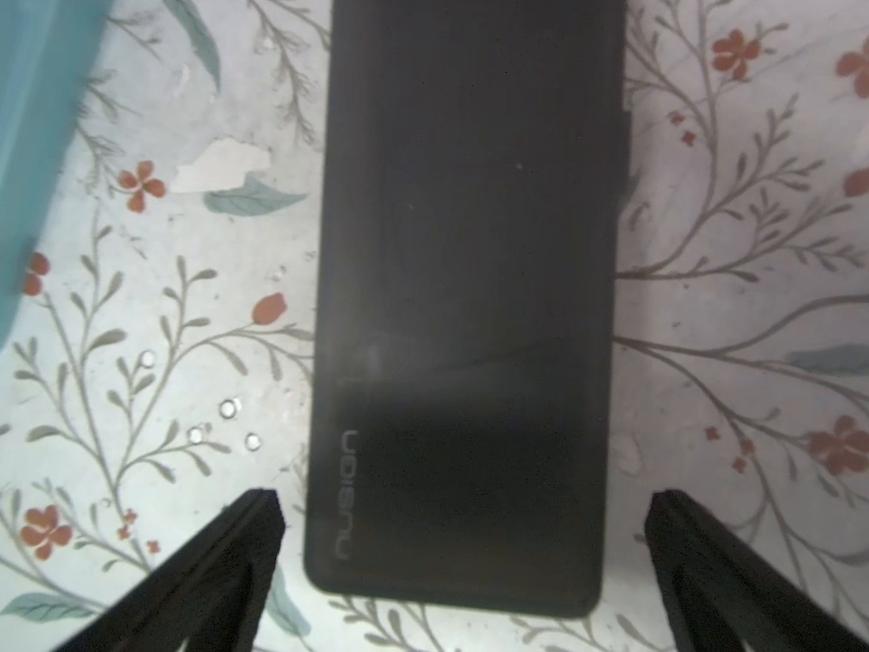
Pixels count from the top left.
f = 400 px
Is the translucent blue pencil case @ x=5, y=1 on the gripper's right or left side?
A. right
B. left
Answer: B.
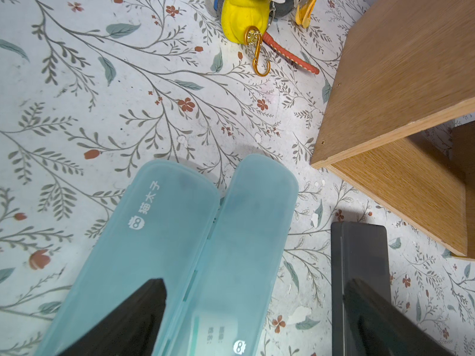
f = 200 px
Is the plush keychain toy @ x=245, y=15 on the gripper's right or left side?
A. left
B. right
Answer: A.
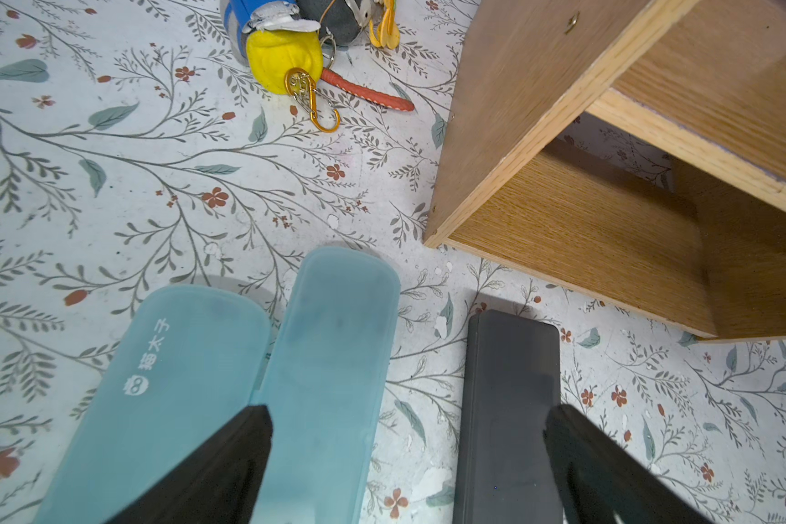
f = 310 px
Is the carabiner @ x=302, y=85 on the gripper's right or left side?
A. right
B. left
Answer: B.
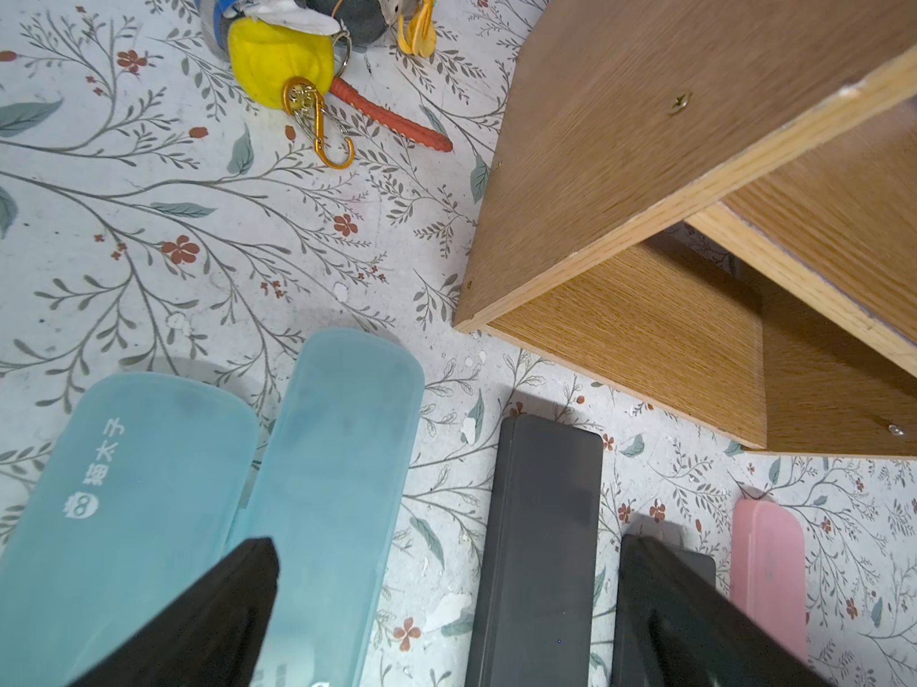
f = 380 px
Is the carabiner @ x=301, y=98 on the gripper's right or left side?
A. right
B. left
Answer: B.
